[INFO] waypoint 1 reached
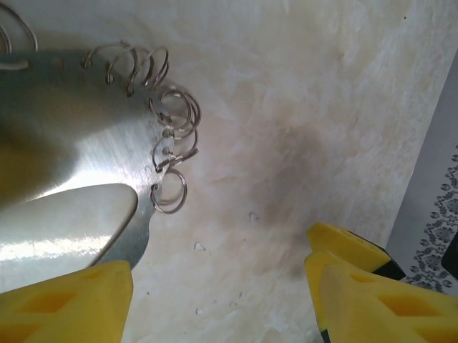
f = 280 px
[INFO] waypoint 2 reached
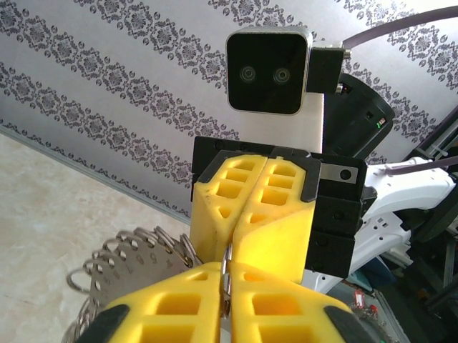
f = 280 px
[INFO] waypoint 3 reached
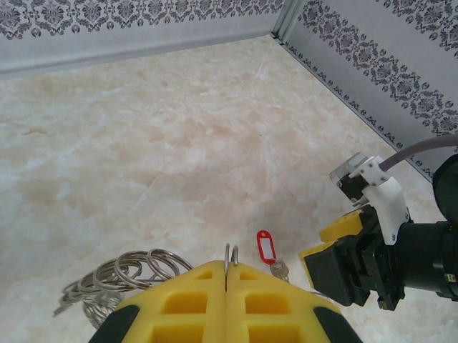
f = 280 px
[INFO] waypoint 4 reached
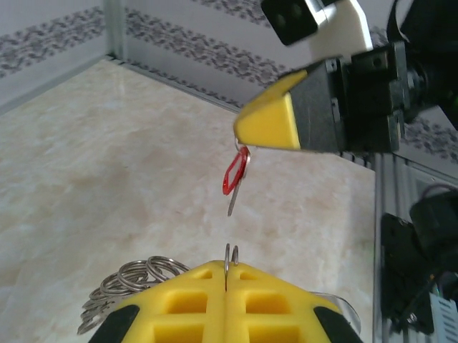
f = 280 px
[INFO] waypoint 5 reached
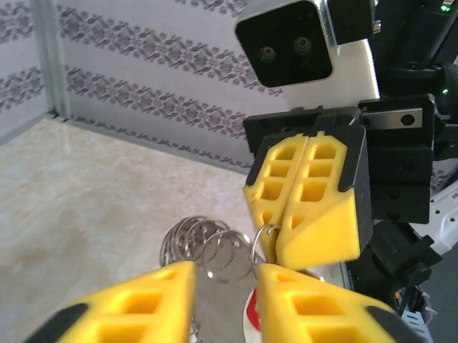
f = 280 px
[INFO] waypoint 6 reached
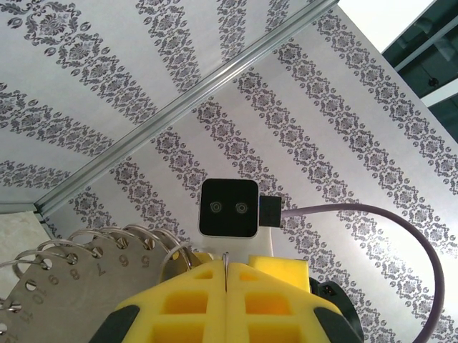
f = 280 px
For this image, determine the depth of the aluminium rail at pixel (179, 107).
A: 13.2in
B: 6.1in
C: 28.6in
C
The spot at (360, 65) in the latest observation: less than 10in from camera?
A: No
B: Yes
A
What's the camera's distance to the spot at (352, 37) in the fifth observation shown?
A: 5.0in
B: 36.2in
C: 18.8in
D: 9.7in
A
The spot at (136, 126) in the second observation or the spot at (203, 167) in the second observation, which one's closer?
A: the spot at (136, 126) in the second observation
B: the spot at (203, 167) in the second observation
B
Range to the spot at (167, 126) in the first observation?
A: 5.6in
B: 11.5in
A
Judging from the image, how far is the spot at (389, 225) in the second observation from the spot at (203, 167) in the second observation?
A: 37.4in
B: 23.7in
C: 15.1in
C
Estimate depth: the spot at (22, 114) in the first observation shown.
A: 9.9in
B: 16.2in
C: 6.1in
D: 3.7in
D
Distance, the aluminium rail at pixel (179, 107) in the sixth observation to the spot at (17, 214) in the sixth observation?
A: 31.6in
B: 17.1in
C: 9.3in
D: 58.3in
B
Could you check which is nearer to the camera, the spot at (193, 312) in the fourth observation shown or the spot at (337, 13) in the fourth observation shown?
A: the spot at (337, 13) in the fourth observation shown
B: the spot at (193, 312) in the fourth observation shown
B
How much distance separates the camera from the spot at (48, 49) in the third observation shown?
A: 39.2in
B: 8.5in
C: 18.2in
C
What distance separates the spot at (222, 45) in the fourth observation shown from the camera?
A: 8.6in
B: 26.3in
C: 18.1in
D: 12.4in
B
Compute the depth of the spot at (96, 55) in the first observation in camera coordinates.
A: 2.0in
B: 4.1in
B
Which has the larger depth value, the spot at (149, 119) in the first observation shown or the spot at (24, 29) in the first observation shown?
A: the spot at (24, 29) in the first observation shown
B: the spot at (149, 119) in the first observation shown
B
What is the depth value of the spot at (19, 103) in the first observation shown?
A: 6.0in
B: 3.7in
B
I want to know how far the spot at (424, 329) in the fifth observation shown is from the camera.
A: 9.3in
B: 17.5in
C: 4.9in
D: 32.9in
B
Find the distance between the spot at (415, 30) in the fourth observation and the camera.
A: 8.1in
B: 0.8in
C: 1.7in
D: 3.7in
A
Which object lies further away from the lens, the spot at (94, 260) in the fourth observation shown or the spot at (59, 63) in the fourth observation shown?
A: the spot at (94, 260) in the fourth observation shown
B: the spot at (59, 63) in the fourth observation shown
B
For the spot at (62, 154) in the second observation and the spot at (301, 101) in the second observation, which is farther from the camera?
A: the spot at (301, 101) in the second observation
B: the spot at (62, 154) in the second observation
B
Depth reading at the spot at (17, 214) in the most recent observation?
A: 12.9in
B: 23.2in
B
